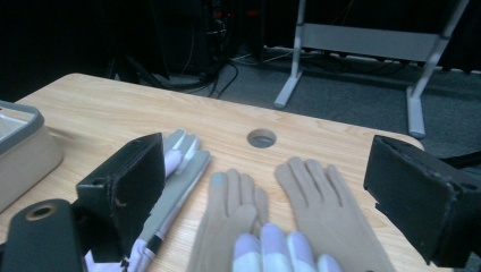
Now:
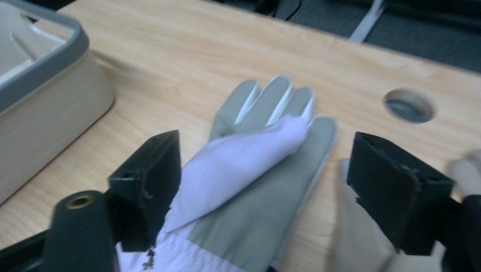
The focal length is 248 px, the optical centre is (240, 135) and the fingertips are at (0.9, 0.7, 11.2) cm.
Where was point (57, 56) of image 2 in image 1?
[19, 132]
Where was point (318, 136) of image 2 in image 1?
[195, 162]
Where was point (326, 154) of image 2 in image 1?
[200, 172]
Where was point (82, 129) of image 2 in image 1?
[36, 180]
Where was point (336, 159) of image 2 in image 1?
[210, 175]
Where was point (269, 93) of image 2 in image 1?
[169, 140]
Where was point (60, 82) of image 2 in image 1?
[22, 147]
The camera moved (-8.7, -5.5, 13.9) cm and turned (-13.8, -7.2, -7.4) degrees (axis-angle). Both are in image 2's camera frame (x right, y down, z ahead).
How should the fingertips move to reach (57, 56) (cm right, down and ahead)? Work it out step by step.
Same point in image 1: (19, 132)
Lens distortion: small, but the shift is too small to rely on once the turn is undone
Estimated depth ≈ 20.0 cm
Right of the camera ≈ -14.9 cm
Down from the camera ≈ -6.5 cm
Offset = (right, down, depth) − fingertips = (-14.9, -6.5, 20.0) − (0.9, 0.7, 11.2) = (-15.8, -7.2, 8.8) cm
Between the fingers? no
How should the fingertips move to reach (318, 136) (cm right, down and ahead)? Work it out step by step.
Same point in image 1: (195, 162)
Lens distortion: small
With the camera's turn undone = (195, 162) rotated by (13.8, 7.2, 7.4) degrees = (227, 98)
Disparity in x = 227 − 318 = -91 px
Pixels from centre = 227 − 240 = -13 px
Depth = (focal length × move right − pixels from centre × move ahead) ÷ disparity = (248 × (-8.7) − (-13) × 13.9) ÷ (-91) = (-2157.6 − (-180.7)) ÷ (-91) = -1976.9 ÷ (-91) = 21.7 cm
Right of the camera = (x − centre x) × depth ÷ focal length = (318 − 240) × 21.7 ÷ 248 = 6.8 cm
Down from the camera = (y − centre y) × depth ÷ focal length = (136 − 135) × 21.7 ÷ 248 = 0.1 cm
Offset = (right, down, depth) − fingertips = (6.8, 0.1, 21.7) − (0.9, 0.7, 11.2) = (5.9, -0.6, 10.5) cm
Between the fingers? no
